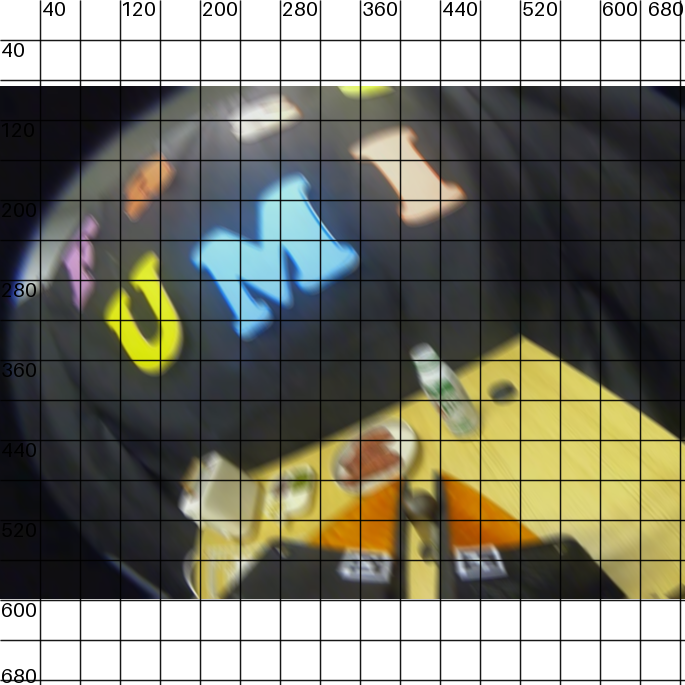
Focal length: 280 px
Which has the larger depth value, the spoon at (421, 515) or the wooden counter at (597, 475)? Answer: The wooden counter is the more distant one.
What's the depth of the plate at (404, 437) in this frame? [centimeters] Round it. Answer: Around 53 cm.
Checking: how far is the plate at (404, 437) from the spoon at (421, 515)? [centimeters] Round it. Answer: Approximately 47 cm.
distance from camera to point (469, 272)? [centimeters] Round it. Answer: I'd say 59 cm.
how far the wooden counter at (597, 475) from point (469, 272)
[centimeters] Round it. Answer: Approximately 55 cm.
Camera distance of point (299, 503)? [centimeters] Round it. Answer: Looks like 52 cm.
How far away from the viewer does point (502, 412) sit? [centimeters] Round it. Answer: That's 43 cm.
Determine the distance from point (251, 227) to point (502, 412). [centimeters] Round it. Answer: About 71 cm.
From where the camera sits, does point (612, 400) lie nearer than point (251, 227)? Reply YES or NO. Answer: YES.
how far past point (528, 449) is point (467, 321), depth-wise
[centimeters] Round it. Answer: That's about 30 cm.
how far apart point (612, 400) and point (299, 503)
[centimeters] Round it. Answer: Straight line: 65 cm.
